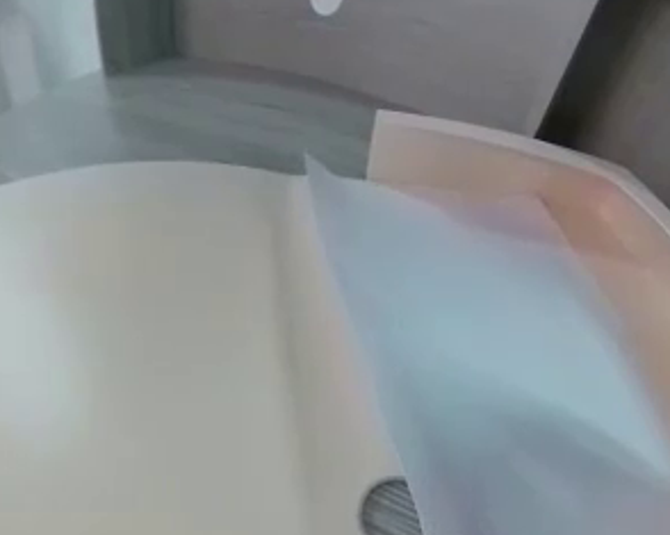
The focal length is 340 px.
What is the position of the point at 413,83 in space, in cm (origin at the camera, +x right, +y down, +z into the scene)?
(8.6, -23.4, 42.3)

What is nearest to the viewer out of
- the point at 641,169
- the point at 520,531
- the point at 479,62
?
the point at 520,531

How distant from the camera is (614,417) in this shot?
0.119 m

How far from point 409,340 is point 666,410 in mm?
154

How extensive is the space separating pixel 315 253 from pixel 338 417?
0.335 feet

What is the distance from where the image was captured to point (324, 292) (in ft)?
0.608

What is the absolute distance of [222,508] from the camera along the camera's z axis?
0.104m

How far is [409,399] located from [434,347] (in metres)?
0.030

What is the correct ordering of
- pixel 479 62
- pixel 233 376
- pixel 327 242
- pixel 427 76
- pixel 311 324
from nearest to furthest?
1. pixel 233 376
2. pixel 311 324
3. pixel 327 242
4. pixel 479 62
5. pixel 427 76

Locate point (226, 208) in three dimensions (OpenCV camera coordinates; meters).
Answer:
(-0.069, -0.039, 0.232)

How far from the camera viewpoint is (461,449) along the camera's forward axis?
0.120m

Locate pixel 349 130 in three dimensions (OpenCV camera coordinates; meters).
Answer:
(0.011, -0.139, 0.361)

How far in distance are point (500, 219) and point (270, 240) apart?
0.165 m

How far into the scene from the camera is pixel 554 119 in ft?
1.115

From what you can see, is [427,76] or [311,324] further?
[427,76]

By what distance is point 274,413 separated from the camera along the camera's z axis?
0.439ft

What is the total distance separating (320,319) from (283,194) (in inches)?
4.45

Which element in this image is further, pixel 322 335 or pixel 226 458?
pixel 322 335

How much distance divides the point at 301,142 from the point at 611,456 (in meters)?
0.337

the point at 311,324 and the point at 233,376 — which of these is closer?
the point at 233,376

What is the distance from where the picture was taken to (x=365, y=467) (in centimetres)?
11.7

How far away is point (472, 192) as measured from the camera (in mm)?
273

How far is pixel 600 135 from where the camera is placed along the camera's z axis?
0.312 meters
